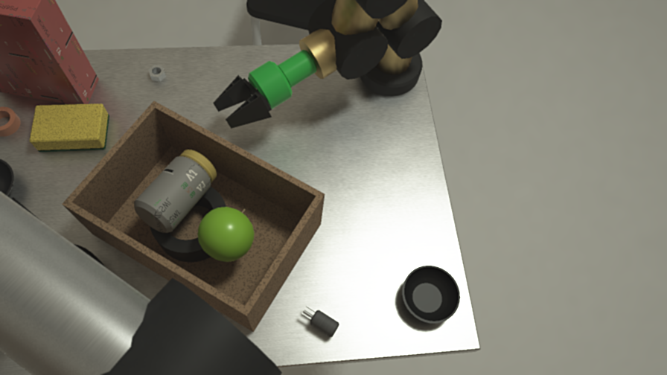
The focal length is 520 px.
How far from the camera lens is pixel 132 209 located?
840mm

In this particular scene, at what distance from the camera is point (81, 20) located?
2.124 m

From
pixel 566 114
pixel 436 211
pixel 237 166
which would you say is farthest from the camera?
pixel 566 114

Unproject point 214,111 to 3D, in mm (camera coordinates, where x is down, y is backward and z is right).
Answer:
(-135, -931, -213)

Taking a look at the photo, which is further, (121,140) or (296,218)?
(296,218)

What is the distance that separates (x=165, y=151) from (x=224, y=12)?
1484mm

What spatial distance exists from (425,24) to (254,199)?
393 millimetres

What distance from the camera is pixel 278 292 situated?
796mm

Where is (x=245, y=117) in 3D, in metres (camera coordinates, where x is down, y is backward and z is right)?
(-0.102, -0.765, -0.129)

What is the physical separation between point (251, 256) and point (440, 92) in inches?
57.94

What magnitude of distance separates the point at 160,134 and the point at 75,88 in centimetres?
17.4

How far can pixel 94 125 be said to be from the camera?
862 millimetres

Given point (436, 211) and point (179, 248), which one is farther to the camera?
point (436, 211)

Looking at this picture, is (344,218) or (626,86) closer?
(344,218)

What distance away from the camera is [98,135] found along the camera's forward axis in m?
0.856

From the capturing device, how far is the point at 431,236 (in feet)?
2.815

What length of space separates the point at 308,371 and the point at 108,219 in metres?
0.981

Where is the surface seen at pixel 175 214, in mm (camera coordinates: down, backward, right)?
(38, -729, -221)

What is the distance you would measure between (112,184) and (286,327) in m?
0.339

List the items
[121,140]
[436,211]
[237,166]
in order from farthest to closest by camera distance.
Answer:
[436,211]
[237,166]
[121,140]

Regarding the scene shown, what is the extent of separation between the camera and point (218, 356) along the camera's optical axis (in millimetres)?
313

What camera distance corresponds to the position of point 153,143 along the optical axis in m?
0.835

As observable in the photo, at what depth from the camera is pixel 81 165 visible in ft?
2.853
